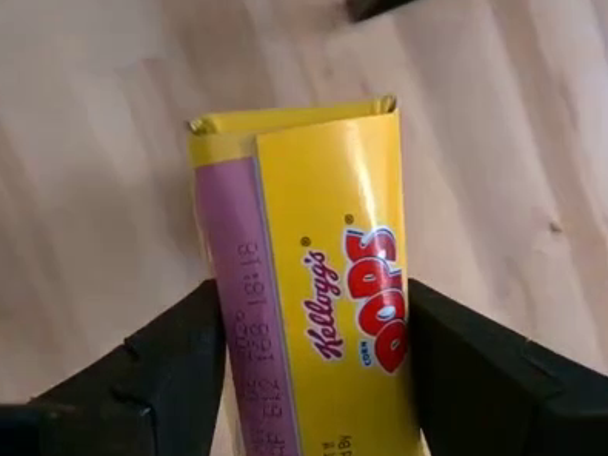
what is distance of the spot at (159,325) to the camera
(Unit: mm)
81
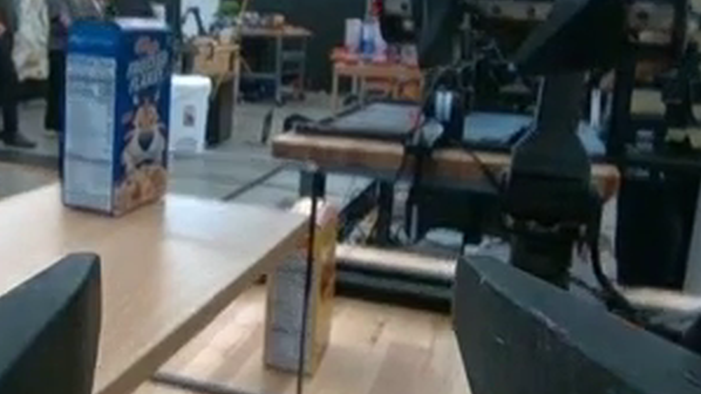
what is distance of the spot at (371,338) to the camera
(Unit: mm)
705
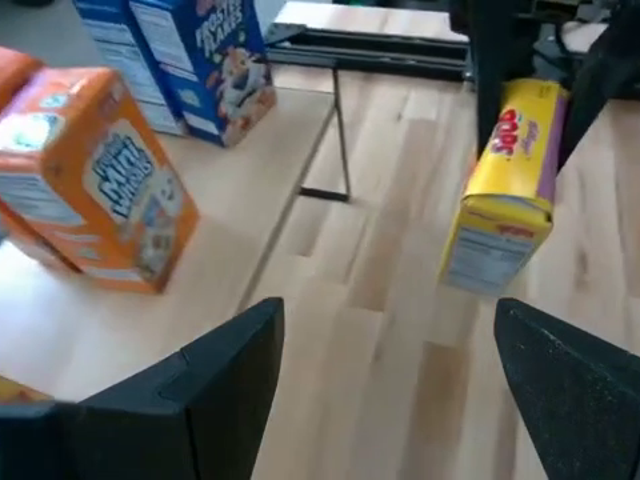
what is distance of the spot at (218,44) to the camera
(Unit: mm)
308
